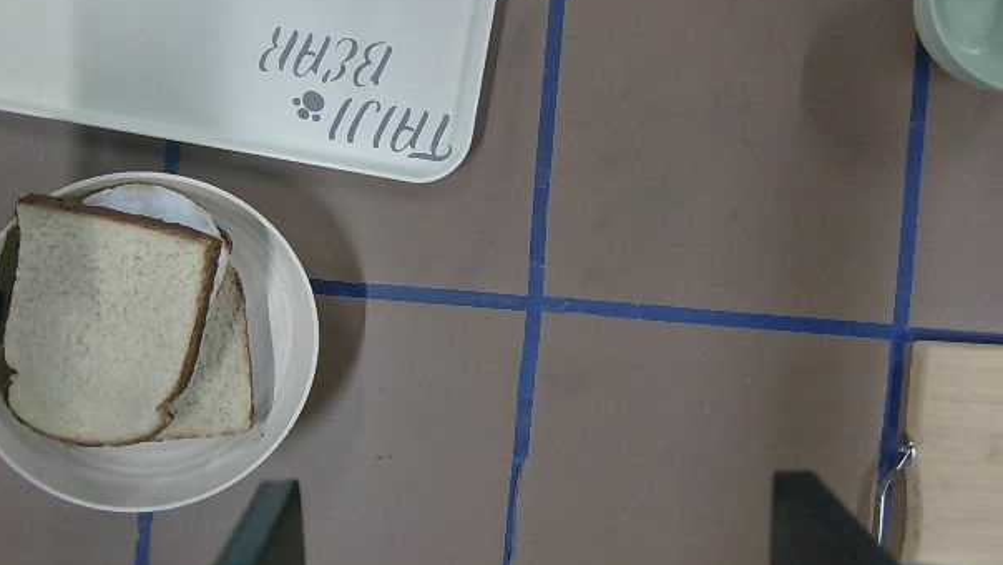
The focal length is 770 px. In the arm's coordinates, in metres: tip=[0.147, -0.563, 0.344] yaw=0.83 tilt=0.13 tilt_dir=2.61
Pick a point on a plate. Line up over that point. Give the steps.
Plate: at (156, 476)
Spot straight below the gripper: (510, 322)
Gap right in the image ≈ -0.228 m
Gap up in the image ≈ -0.093 m
Image right, in the arm's axes = (cos(yaw), sin(yaw)) = (cos(0.83), sin(0.83)) = (0.675, 0.738)
Image up, in the arm's axes = (-sin(yaw), cos(yaw)) = (-0.738, 0.675)
Move = gap right × image right + gap up × image up = -0.228 × (0.675, 0.738) + (-0.093) × (-0.738, 0.675) = (-0.085, -0.231) m
Target = tip + move = (0.147, -0.563) + (-0.085, -0.231) = (0.062, -0.794) m
Distance to move = √((-0.085)² + (-0.231)²) = 0.246 m
Lined up to begin with (within 0.02 m)? 0.246 ≥ 0.02, so no
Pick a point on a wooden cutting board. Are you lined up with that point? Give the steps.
Wooden cutting board: at (957, 379)
Spot straight below the gripper: (510, 322)
Gap right in the image ≈ 0.281 m
Gap up in the image ≈ -0.038 m
Image right, in the arm's axes = (cos(yaw), sin(yaw)) = (cos(0.83), sin(0.83)) = (0.675, 0.738)
Image up, in the arm's axes = (-sin(yaw), cos(yaw)) = (-0.738, 0.675)
Move = gap right × image right + gap up × image up = 0.281 × (0.675, 0.738) + (-0.038) × (-0.738, 0.675) = (0.218, 0.182) m
Target = tip + move = (0.147, -0.563) + (0.218, 0.182) = (0.365, -0.381) m
Distance to move = √(0.218² + 0.182²) = 0.284 m
Lined up (within 0.02 m)? 0.284 ≥ 0.02, so no
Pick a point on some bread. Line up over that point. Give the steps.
Bread: at (103, 329)
Spot straight below the gripper: (510, 322)
Gap right in the image ≈ -0.237 m
Gap up in the image ≈ 0.006 m
Image right, in the arm's axes = (cos(yaw), sin(yaw)) = (cos(0.83), sin(0.83)) = (0.675, 0.738)
Image up, in the arm's axes = (-sin(yaw), cos(yaw)) = (-0.738, 0.675)
Move = gap right × image right + gap up × image up = -0.237 × (0.675, 0.738) + 0.006 × (-0.738, 0.675) = (-0.164, -0.171) m
Target = tip + move = (0.147, -0.563) + (-0.164, -0.171) = (-0.017, -0.734) m
Distance to move = √((-0.164)² + (-0.171)²) = 0.237 m
Lined up to begin with (within 0.02 m)? 0.237 ≥ 0.02, so no
